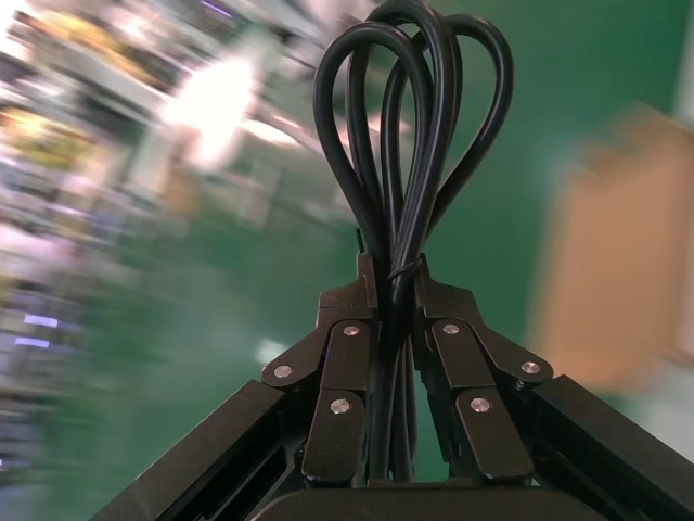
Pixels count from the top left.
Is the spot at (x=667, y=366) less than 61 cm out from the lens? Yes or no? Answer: Yes.
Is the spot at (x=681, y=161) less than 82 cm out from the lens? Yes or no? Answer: Yes.
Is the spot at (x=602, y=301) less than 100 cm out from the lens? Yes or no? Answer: Yes.
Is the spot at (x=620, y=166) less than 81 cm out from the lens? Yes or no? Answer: Yes.
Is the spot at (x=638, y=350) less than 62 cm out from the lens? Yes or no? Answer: Yes.
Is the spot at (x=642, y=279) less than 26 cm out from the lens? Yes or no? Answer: No.
